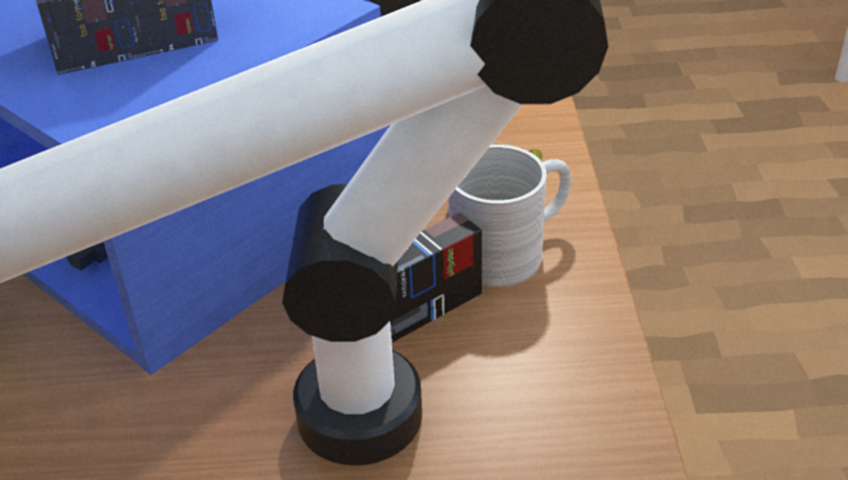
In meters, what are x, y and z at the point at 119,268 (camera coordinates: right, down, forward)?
(-0.209, 0.020, 0.734)

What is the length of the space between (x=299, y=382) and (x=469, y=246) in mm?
170

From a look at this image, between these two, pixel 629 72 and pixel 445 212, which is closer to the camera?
pixel 445 212

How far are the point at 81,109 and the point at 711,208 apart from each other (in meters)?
1.486

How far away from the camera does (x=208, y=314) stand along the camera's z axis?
82.2cm

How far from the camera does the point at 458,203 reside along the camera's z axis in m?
0.829

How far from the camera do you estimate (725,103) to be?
2.267m

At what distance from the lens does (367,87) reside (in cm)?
52.2

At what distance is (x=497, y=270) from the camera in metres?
0.853

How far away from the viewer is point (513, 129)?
103.6 cm

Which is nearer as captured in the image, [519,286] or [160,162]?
[160,162]

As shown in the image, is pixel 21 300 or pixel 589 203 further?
pixel 589 203

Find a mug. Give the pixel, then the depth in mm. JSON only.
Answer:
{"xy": [513, 218], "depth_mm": 821}

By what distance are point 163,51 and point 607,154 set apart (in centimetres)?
147.0

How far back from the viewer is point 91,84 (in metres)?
0.749

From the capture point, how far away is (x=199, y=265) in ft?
2.596

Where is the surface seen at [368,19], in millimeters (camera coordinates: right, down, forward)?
(-43, -169, 820)

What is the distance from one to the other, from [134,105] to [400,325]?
25.3cm
